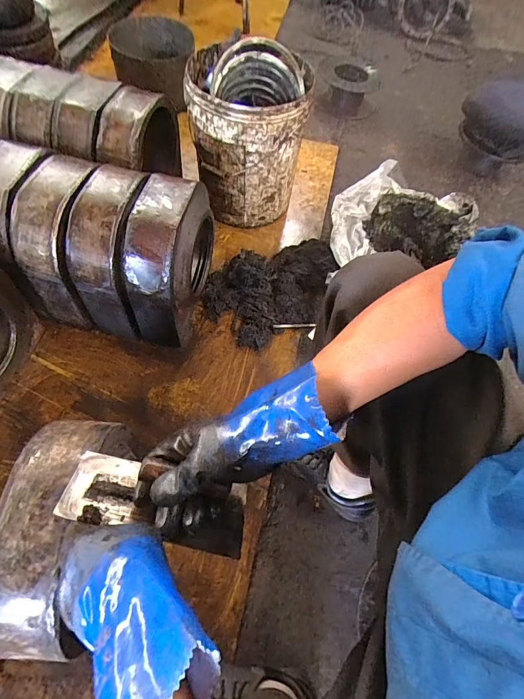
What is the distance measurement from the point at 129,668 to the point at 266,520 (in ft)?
1.666

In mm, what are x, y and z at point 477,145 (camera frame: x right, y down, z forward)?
(774, -733, 1339)

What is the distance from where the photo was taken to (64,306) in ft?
2.658

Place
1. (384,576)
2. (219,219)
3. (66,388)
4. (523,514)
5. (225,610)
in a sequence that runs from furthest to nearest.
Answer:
(219,219)
(66,388)
(225,610)
(384,576)
(523,514)

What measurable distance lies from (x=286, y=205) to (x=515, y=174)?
36.35 inches

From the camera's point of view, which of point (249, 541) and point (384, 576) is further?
point (249, 541)

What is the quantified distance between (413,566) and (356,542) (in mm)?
474

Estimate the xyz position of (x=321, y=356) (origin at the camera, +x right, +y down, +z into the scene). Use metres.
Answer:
(0.059, 0.007, 0.372)

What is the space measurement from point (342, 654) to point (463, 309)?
626mm

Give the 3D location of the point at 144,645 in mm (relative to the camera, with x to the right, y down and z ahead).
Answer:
(-78, 196, 246)

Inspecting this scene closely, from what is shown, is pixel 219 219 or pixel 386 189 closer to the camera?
pixel 386 189

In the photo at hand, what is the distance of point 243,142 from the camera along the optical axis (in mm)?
866

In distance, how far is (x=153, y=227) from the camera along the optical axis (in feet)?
2.187

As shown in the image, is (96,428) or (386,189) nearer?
(96,428)

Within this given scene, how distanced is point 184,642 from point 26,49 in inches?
65.65

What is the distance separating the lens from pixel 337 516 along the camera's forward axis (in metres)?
0.740

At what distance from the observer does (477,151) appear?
134.9cm

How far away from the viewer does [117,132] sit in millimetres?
814

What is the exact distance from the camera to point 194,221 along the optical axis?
0.719 m

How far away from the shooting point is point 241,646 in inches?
24.47

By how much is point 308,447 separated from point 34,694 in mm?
650

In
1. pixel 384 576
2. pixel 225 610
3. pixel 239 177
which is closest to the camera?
pixel 384 576

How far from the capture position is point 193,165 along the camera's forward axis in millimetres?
1210
